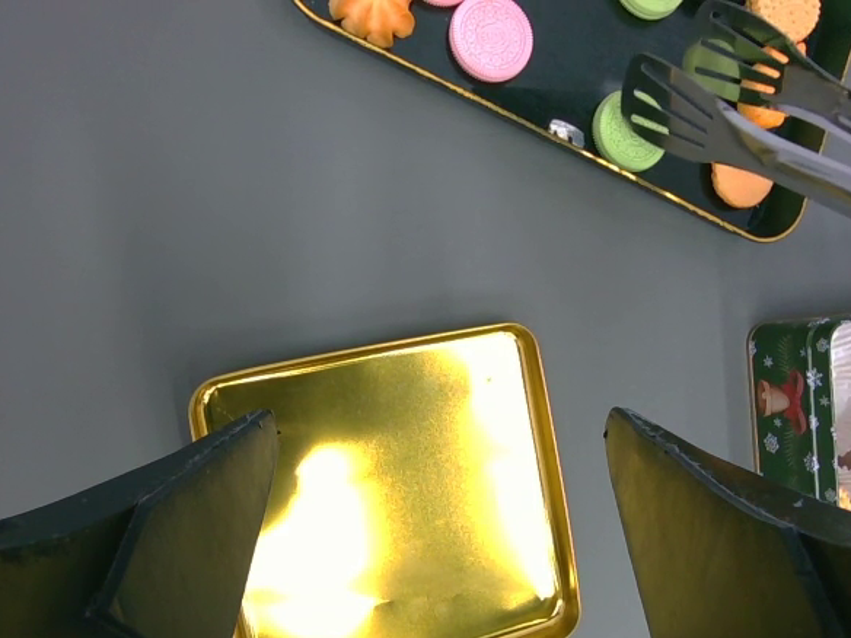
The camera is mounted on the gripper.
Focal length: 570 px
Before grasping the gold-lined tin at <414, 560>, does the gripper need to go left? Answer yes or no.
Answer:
Yes.
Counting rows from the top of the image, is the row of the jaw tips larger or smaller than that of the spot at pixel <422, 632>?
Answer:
Smaller.
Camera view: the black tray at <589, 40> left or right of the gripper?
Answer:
Right.
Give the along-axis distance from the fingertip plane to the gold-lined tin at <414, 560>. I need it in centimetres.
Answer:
About 2.6 centimeters.
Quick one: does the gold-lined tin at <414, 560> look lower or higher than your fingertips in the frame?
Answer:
Lower.
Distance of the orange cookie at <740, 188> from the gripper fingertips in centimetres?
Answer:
About 27.8 centimeters.
